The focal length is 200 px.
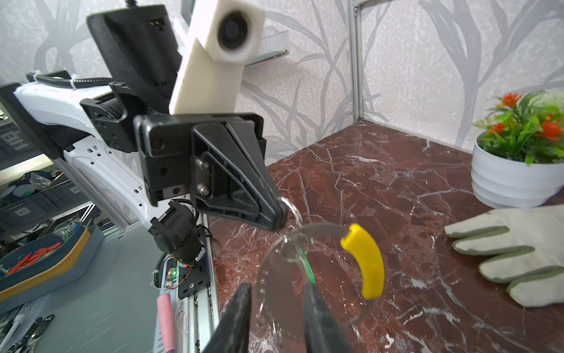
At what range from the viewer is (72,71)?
0.52 meters

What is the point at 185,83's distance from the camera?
13.0 centimetres

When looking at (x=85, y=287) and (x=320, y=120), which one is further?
(x=320, y=120)

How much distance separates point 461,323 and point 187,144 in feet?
1.36

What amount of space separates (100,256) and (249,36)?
0.79 metres

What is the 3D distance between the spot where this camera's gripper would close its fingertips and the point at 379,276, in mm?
64

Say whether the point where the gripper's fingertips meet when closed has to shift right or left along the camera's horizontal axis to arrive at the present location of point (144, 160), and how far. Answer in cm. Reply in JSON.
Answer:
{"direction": "left", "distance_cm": 8.3}

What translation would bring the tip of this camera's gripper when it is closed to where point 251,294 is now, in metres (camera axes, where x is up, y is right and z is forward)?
(-0.165, -0.044, 0.300)

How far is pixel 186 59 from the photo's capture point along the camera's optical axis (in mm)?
120

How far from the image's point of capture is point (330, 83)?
2.611 ft

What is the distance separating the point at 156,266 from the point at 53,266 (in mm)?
295

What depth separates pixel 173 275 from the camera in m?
0.48

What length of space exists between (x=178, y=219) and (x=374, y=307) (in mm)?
400

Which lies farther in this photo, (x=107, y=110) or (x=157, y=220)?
(x=157, y=220)

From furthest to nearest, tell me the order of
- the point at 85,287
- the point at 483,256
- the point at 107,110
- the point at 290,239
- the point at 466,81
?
the point at 85,287
the point at 466,81
the point at 483,256
the point at 107,110
the point at 290,239

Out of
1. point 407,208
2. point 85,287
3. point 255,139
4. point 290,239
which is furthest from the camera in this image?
point 85,287

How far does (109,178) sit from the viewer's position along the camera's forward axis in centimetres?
37.9

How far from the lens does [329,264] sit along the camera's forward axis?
15.80 inches

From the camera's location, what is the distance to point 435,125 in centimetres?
61.6

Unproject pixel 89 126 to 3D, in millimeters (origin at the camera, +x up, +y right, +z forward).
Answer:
(61, -233, 250)

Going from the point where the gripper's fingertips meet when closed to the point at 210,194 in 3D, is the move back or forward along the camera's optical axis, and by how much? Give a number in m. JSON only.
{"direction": "forward", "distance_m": 0.056}

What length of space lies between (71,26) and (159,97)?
1.889 feet

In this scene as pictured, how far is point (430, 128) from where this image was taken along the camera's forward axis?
0.63 metres

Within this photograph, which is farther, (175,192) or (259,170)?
(175,192)

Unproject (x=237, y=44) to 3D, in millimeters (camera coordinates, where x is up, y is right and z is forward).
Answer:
(75, -22, 119)

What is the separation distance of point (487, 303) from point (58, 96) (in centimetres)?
65.2

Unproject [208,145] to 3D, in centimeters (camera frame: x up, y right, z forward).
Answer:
(2.0, -4.2, 12.6)
